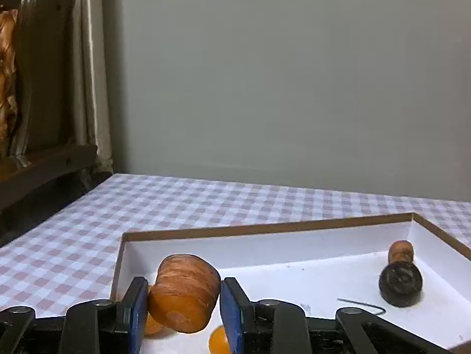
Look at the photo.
How wide is the brown ribbed fruit at (183,296) from the gripper's point of view (centimeters)? Answer: 2.5 cm
